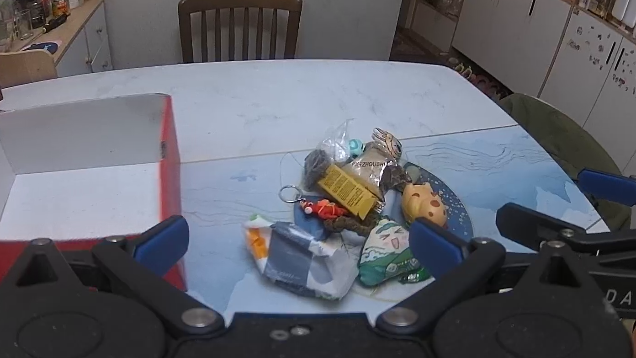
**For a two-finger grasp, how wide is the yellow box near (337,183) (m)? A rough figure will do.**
0.03 meters

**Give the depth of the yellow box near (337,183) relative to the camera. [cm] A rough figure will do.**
41 centimeters

